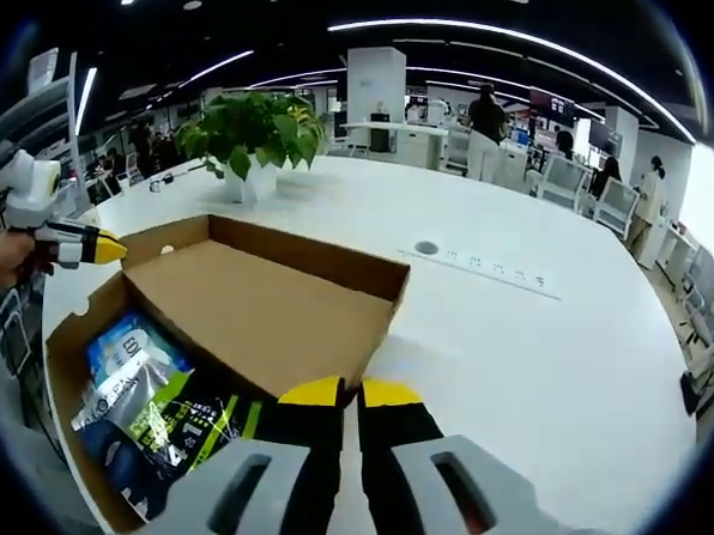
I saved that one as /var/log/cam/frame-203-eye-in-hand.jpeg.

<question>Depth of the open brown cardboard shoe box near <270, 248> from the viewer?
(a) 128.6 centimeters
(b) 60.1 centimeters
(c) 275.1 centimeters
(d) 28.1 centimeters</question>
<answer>d</answer>
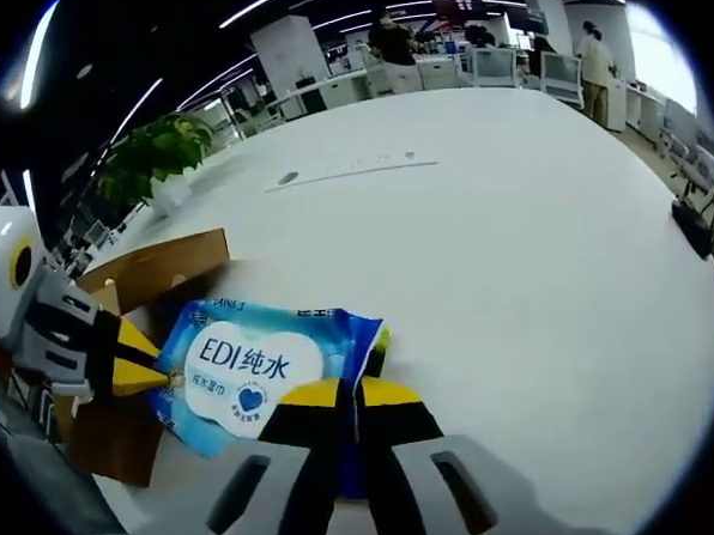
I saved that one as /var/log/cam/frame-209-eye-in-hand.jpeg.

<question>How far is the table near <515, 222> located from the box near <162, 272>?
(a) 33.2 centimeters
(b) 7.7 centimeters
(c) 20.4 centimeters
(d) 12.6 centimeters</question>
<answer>a</answer>
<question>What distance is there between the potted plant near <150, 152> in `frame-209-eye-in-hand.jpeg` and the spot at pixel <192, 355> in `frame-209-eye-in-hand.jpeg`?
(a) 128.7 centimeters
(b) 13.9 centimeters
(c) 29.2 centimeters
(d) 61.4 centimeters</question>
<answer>d</answer>
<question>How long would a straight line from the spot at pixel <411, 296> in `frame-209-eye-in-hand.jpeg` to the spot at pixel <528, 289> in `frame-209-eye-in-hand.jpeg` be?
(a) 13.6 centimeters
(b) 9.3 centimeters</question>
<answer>b</answer>
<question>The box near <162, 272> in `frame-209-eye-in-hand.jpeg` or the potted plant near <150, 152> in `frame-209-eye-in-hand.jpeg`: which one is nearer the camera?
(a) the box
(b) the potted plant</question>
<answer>a</answer>
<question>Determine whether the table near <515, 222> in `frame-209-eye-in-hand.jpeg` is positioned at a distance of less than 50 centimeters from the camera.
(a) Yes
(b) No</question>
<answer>a</answer>
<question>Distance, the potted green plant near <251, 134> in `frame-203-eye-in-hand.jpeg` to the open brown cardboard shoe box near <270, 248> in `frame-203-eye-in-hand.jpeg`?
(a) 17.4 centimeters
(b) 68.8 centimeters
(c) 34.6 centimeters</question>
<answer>c</answer>
